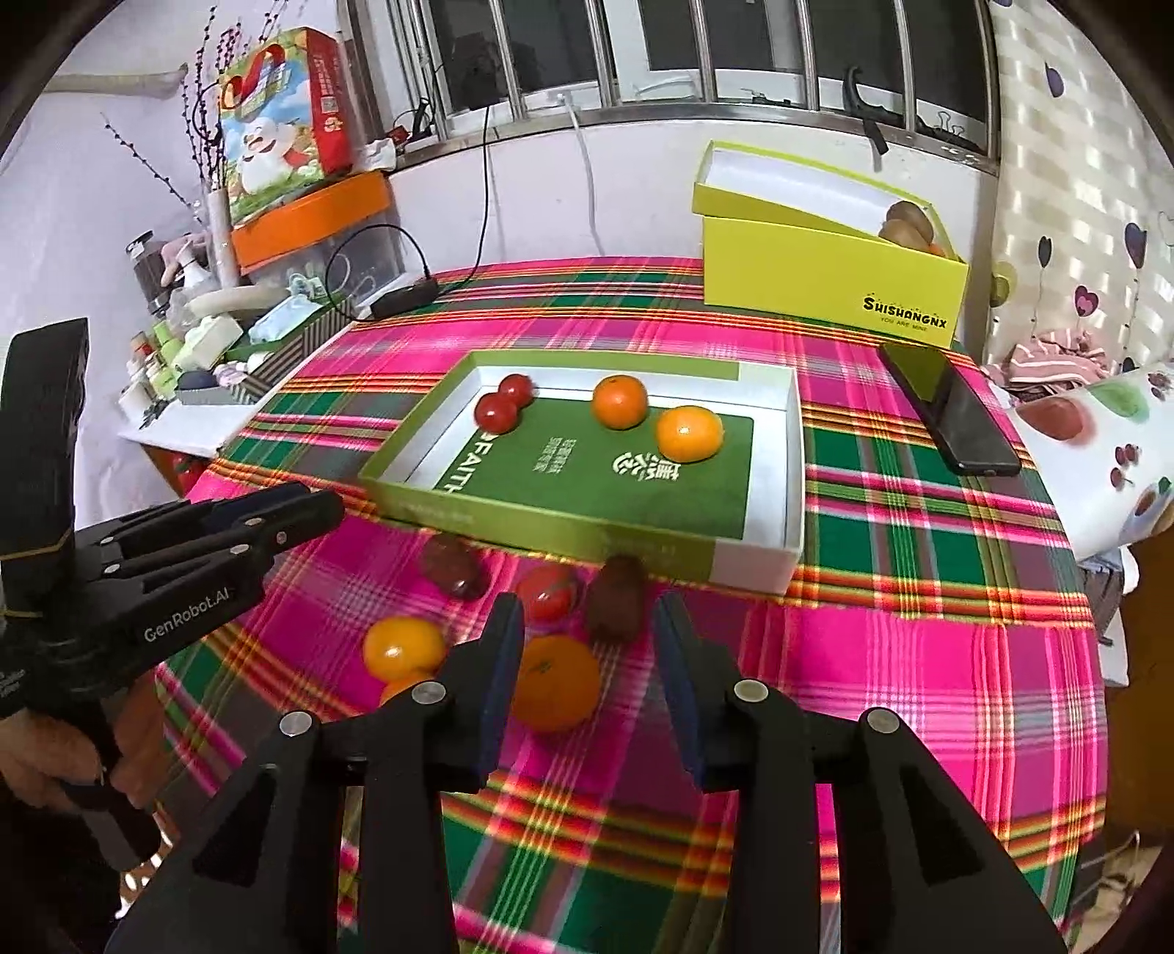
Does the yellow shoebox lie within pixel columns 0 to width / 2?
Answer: no
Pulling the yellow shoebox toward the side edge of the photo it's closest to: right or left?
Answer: right
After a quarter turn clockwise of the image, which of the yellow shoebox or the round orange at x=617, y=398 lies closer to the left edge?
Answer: the round orange
